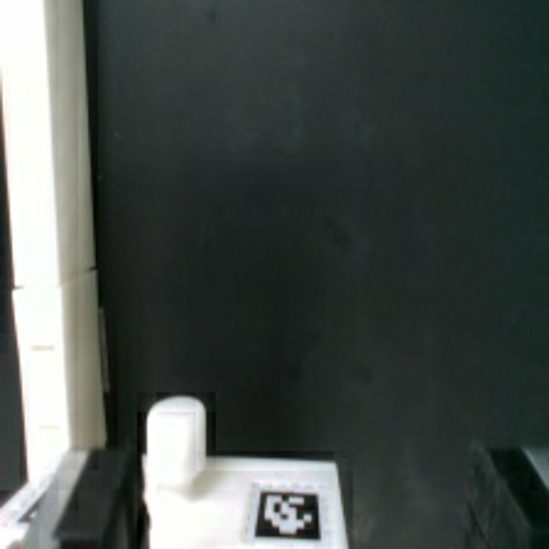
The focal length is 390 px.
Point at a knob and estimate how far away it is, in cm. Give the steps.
Location: (177, 442)
Edges: (145, 442), (204, 442)
Size in the image = 204 − 145 = 59 px
True size ≈ 2.0 cm
Depth = focal length × true size / size in the image = 390 × 2.0 / 59 = 13.2 cm
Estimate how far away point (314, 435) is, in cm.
19.6
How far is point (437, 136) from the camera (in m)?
0.18
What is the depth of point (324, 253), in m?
0.19
